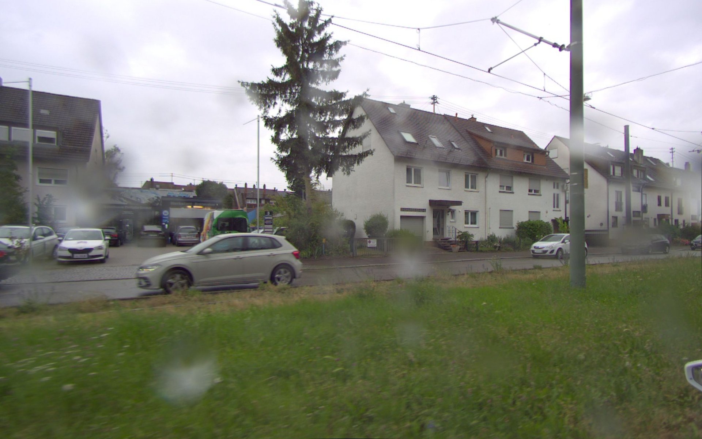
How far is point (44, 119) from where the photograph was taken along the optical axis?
31441 mm

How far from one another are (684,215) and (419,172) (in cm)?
4554

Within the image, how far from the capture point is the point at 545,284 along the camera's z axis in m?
7.56

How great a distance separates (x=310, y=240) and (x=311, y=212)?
114 inches

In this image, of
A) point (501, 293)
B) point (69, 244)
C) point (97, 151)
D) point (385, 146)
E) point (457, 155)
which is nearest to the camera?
point (501, 293)

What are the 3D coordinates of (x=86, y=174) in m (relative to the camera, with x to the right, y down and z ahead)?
(-23.29, -3.99, 31.39)

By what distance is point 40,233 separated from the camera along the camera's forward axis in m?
15.6

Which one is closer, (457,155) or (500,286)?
(500,286)

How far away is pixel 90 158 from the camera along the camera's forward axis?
1309 inches

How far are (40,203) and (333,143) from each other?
24287mm

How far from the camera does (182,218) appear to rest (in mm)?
32841

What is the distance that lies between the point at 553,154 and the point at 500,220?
19.0m

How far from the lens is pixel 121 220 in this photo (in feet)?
101

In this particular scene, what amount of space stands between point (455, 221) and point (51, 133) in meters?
33.7

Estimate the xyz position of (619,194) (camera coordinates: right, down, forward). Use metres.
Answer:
(29.97, -3.04, 40.67)

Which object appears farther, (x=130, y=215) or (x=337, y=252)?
(x=130, y=215)

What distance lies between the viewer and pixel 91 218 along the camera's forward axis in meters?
29.8

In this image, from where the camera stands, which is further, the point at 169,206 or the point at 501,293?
the point at 169,206

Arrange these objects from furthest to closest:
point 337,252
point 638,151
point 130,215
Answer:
point 638,151, point 130,215, point 337,252

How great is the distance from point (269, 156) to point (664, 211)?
49648 mm

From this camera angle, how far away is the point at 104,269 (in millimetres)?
13015

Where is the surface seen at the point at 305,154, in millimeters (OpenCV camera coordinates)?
(-2545, -3440, 19207)

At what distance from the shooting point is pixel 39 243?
1576 cm
